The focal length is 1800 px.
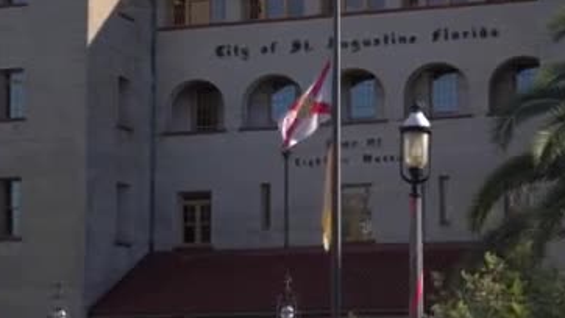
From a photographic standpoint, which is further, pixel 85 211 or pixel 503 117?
pixel 85 211

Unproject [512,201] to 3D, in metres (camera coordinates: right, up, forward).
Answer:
(4.97, -0.93, 38.83)

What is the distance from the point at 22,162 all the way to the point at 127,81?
389 centimetres

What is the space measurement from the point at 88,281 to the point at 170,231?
398cm

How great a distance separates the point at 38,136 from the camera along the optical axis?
50241mm

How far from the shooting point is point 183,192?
5250 centimetres

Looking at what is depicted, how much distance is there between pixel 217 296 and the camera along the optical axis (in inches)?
1949

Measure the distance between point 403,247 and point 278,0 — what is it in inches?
322

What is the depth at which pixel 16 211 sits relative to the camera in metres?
50.6

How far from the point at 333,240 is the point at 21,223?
19.4 metres

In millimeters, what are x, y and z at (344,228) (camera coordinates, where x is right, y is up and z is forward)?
(1732, -1952, 50657)

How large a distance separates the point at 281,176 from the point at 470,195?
571cm

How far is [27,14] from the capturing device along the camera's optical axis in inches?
2003

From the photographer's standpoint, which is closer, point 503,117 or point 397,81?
point 503,117

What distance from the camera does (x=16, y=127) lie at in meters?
50.7

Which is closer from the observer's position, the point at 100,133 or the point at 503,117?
the point at 503,117

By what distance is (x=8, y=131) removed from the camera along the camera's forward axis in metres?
50.8

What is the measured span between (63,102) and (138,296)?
577cm

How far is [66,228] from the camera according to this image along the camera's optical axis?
4937 cm

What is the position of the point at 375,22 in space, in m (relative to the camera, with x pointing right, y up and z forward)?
(2.60, 3.82, 50.34)

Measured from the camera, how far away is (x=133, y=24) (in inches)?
2057
